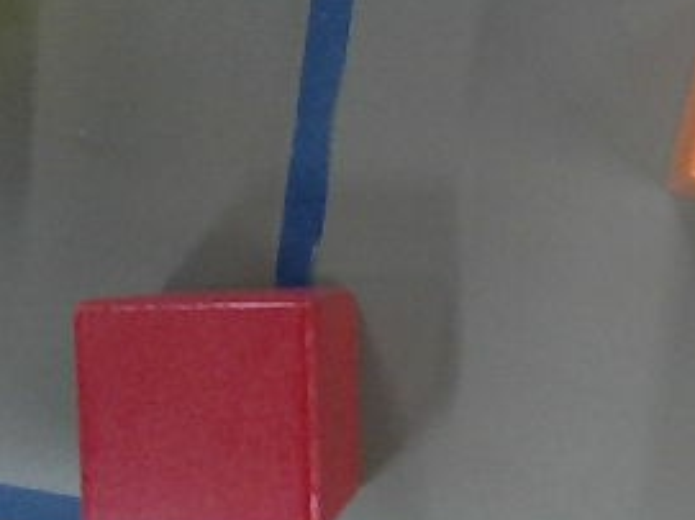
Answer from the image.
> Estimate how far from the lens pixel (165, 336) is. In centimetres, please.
23.7 cm from the camera.
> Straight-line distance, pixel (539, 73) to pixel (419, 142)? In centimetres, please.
3.2 cm or so.
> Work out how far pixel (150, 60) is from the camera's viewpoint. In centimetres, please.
That's 28.8 cm.
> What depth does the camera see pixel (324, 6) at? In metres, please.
Estimated at 0.280 m.
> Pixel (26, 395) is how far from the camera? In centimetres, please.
The depth is 29.5 cm.
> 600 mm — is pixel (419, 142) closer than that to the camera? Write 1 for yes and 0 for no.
1
